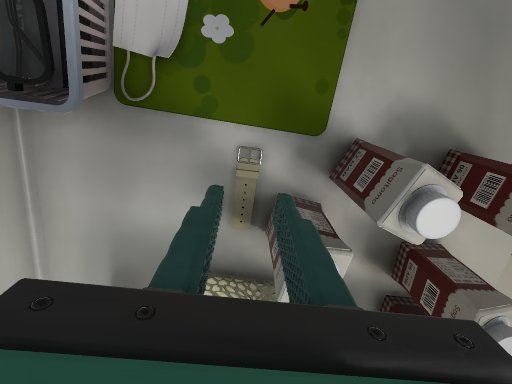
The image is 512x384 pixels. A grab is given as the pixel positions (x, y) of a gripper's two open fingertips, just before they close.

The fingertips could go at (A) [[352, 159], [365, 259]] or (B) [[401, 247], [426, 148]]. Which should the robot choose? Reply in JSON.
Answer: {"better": "B", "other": "slips"}

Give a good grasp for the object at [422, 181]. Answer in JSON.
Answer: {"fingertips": [[409, 146], [412, 249]]}

